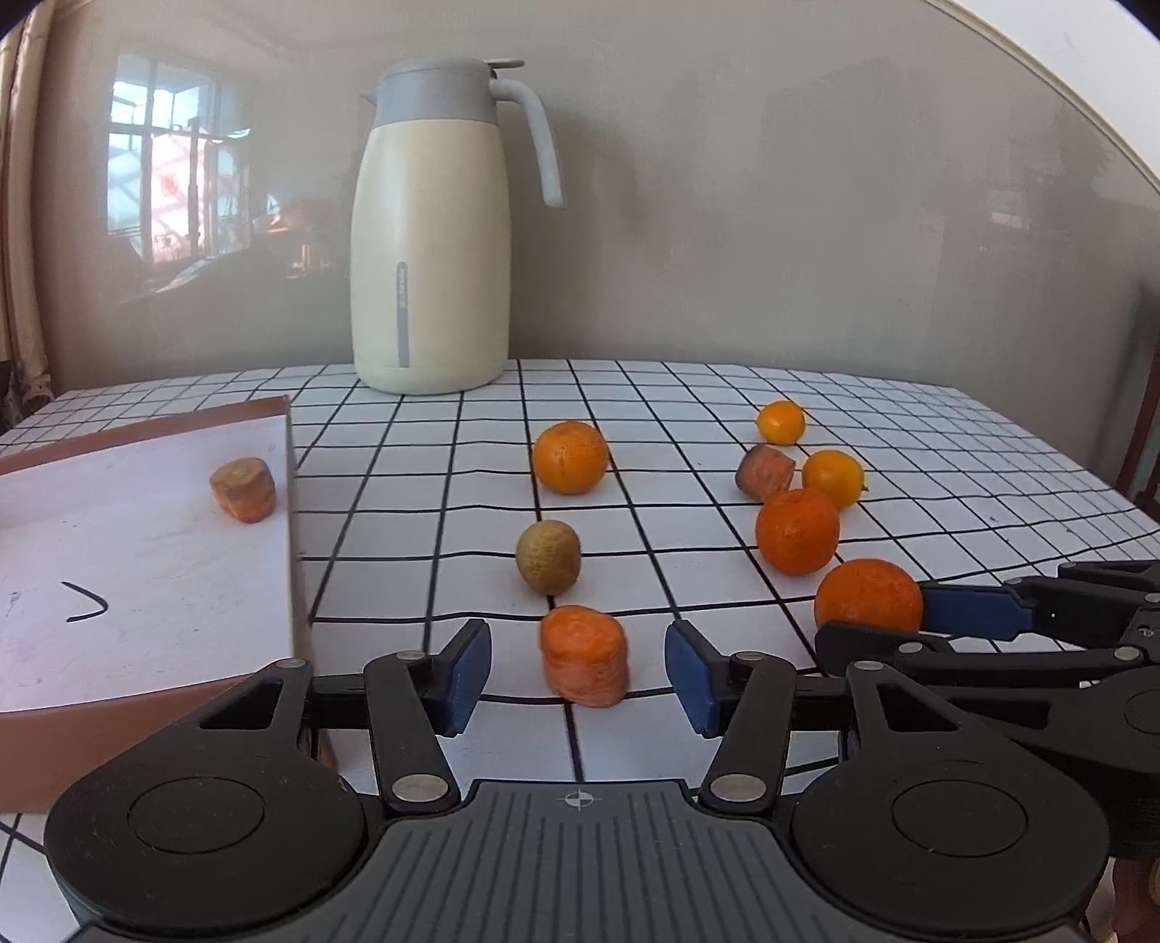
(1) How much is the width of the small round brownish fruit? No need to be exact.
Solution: approx. 25 mm
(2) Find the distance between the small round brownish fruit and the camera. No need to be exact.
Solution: approx. 201 mm
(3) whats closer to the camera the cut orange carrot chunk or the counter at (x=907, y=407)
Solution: the cut orange carrot chunk
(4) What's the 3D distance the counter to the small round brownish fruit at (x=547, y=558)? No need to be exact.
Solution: approx. 467 mm
